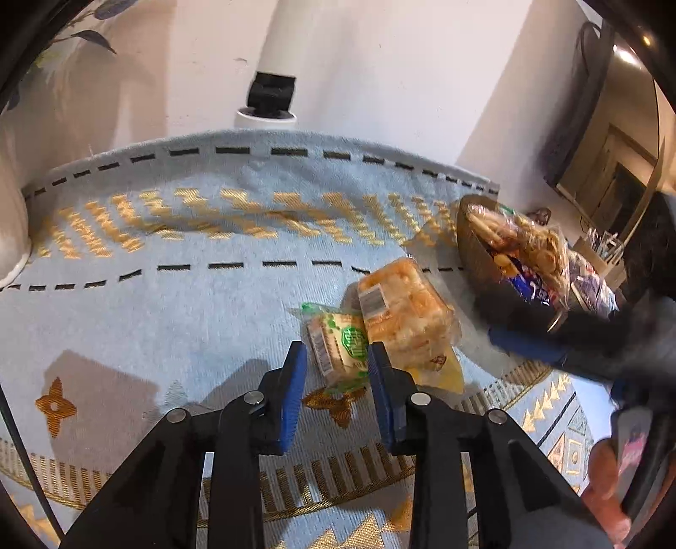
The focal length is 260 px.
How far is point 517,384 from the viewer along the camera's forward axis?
18.8cm

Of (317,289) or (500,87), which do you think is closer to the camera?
(317,289)

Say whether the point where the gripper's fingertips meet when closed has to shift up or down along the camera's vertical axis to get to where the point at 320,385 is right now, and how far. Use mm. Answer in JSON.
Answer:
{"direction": "down", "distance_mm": 28}

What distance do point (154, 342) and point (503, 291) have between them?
0.875 feet

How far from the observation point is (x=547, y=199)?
0.42 m

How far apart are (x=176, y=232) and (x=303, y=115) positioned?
0.17 m

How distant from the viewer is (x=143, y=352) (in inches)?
4.80

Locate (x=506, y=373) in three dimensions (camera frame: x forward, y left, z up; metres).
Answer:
(0.196, -0.159, -0.086)

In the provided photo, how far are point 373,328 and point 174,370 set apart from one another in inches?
4.84

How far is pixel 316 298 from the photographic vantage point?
0.602ft

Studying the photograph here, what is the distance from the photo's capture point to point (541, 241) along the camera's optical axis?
197 mm

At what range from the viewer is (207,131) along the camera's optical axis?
138mm

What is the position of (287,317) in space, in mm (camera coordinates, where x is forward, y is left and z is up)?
(167, 33, -23)

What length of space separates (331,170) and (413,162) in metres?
0.09

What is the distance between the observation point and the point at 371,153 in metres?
0.20

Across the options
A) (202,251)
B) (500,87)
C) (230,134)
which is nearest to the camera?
(230,134)

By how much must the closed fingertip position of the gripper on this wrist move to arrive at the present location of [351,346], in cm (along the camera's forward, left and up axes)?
(1.9, -0.8, -0.3)

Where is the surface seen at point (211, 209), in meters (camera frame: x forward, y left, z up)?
(0.172, 0.094, 0.054)

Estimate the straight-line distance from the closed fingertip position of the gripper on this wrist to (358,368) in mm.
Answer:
22

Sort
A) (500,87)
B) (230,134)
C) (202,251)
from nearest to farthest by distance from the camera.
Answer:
1. (230,134)
2. (202,251)
3. (500,87)

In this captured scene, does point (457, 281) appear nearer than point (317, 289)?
No

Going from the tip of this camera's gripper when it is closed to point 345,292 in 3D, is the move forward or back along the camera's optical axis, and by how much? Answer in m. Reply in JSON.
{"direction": "forward", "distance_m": 0.067}

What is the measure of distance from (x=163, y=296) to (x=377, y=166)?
198 millimetres

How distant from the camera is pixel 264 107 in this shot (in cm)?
14.2

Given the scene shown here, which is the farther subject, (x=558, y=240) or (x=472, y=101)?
(x=472, y=101)

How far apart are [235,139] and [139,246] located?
11.4cm

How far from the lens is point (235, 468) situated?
0.05 m
